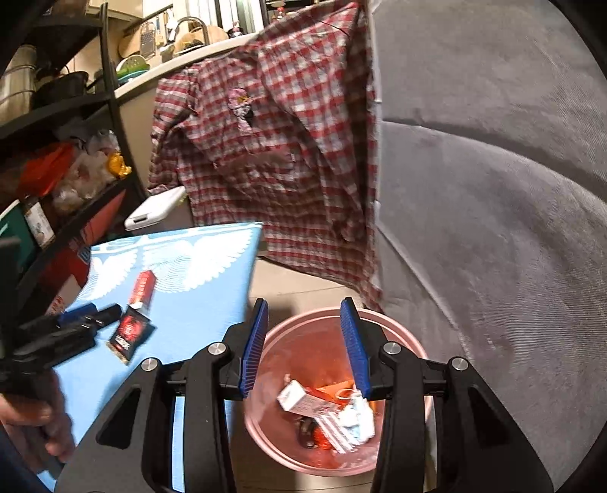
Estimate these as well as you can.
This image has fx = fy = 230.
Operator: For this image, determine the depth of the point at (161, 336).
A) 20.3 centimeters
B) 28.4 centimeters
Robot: B
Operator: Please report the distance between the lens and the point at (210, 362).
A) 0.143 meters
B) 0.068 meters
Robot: B
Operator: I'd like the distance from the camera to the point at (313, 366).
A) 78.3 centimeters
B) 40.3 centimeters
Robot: B
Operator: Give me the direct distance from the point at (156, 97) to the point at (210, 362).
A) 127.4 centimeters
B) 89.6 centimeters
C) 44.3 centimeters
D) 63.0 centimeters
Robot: B
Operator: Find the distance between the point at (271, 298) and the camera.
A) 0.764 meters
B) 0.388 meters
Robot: A
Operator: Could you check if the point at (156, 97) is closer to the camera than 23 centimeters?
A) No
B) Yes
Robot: A
